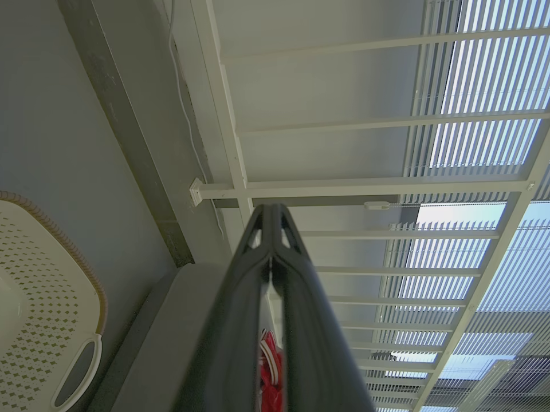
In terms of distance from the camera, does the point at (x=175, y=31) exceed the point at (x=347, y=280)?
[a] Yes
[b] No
b
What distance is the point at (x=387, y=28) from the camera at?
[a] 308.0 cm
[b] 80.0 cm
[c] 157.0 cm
b
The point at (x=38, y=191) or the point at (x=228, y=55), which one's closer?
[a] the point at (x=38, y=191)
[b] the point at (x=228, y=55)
a
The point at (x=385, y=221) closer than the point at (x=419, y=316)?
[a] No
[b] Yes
b
